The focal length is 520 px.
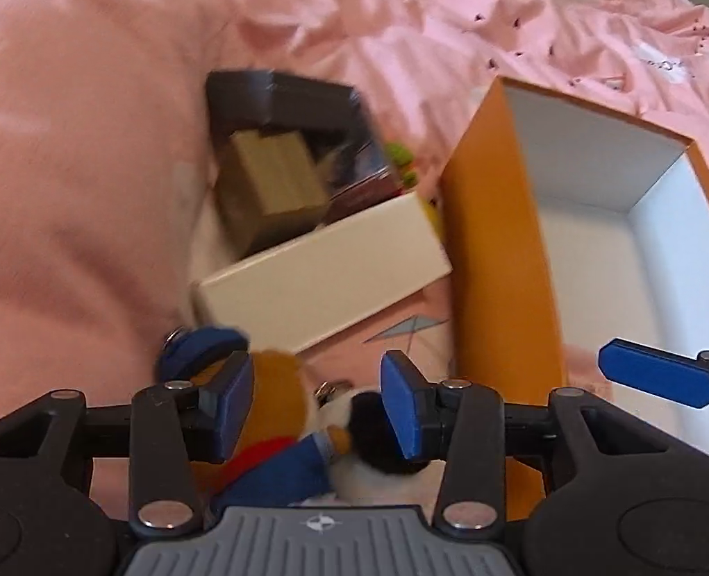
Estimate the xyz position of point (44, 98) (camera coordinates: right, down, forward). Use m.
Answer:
(-0.124, -0.074, 0.172)

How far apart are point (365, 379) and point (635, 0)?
109.2 cm

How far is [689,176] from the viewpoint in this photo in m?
0.386

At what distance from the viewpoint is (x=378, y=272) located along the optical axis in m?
0.312

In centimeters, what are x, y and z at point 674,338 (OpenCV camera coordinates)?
(28.4, 5.0, 39.6)

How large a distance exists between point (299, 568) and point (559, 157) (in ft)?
1.374

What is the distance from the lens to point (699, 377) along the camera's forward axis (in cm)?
16.6

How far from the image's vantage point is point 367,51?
0.423m

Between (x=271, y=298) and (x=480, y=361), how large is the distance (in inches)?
5.33

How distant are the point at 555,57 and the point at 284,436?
58.5 centimetres

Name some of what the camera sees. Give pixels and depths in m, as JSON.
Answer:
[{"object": "white plush", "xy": [380, 478], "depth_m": 0.209}, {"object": "black case", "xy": [283, 96], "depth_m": 0.288}, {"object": "tan box", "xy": [273, 180], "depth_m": 0.283}, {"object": "blue cap", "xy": [206, 348], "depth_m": 0.225}, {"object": "long white box", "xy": [318, 284], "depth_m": 0.294}]

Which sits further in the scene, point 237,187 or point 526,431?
point 237,187

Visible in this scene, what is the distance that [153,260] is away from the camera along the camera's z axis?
22.3cm

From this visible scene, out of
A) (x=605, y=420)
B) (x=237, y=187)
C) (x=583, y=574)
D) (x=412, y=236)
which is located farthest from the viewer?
(x=412, y=236)

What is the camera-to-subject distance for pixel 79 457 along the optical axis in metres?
0.080

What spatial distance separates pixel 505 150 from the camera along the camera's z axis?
0.313 meters

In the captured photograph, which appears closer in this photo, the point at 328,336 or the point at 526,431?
the point at 526,431

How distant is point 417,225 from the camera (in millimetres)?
328
